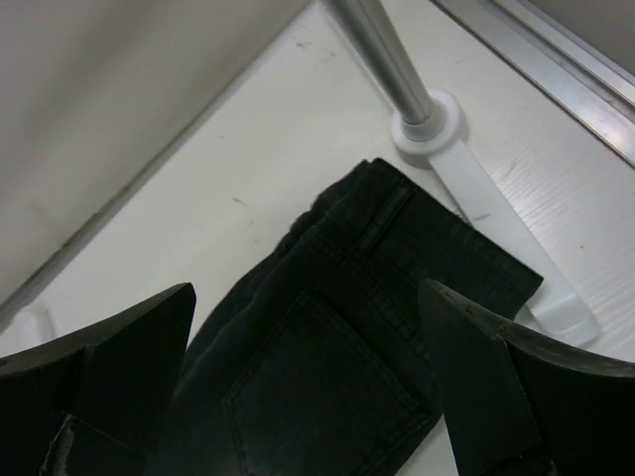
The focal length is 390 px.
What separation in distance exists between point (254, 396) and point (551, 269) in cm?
22.2

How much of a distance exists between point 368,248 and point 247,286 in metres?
0.126

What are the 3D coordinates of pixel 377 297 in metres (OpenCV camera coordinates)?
(0.039, 0.039, 0.267)

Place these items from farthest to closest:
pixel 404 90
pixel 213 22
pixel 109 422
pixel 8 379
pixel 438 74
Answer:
1. pixel 213 22
2. pixel 438 74
3. pixel 404 90
4. pixel 109 422
5. pixel 8 379

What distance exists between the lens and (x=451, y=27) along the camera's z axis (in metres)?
0.342

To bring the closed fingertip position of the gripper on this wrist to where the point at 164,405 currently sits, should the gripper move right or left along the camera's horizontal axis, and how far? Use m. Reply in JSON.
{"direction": "left", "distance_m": 0.043}

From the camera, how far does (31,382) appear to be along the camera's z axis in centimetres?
6.7

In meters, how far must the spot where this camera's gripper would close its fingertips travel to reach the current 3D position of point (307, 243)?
0.140

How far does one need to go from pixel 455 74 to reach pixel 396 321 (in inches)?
8.47

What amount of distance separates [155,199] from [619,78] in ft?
1.519

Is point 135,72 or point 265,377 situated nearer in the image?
point 265,377

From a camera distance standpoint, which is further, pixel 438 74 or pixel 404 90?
pixel 438 74

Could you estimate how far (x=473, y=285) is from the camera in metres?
0.243

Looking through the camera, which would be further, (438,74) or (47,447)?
(438,74)

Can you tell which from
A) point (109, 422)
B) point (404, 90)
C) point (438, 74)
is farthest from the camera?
point (438, 74)

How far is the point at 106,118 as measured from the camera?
43.5cm

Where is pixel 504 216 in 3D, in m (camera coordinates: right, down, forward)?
(0.128, -0.017, 0.271)

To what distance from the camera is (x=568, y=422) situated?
61 millimetres

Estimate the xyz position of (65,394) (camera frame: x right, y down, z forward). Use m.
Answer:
(-0.049, 0.030, 0.075)

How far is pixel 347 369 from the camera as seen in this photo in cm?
26.9

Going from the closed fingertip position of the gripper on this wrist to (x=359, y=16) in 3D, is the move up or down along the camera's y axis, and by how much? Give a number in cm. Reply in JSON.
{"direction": "up", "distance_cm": 12.9}

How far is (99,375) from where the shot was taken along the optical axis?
0.284 ft

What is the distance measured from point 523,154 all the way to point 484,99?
0.057 meters

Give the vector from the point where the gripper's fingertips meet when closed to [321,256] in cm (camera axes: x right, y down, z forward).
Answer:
(0.7, -0.8, 13.4)

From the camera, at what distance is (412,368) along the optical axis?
25.4 centimetres

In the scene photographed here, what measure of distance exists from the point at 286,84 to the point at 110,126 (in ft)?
0.685

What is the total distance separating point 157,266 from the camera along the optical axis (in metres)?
0.444
